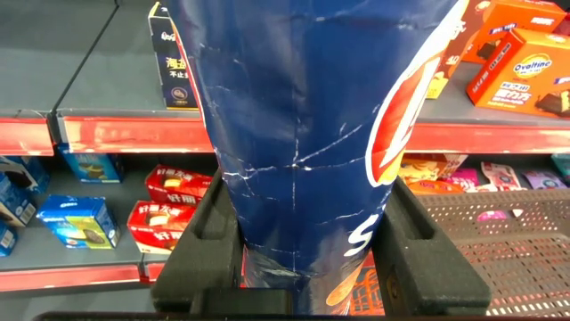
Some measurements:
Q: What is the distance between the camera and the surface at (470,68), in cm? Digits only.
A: 48.4
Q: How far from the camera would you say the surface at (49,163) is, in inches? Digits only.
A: 28.1
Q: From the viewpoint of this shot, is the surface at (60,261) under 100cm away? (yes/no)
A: Yes.
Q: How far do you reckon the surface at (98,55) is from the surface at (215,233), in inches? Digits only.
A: 13.8
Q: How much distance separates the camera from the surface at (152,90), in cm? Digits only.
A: 31.7
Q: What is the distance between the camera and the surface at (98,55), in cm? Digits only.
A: 33.7
